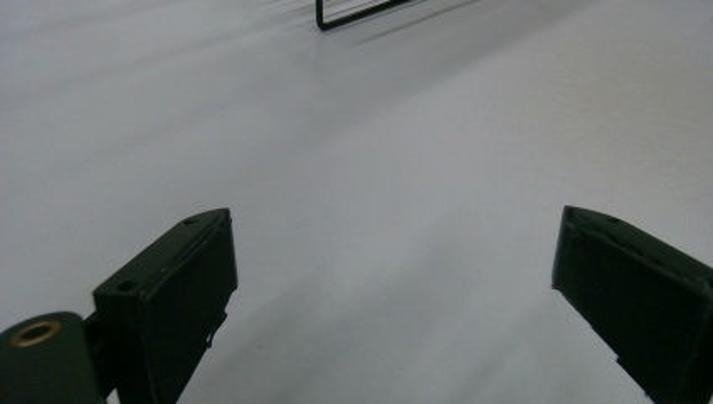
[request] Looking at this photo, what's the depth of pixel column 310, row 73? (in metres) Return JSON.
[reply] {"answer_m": 0.207}
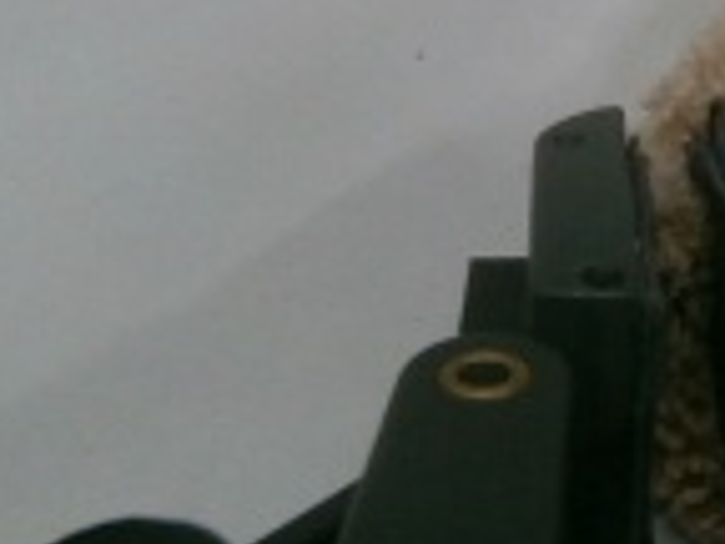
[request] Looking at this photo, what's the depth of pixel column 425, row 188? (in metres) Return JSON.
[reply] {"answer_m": 0.117}
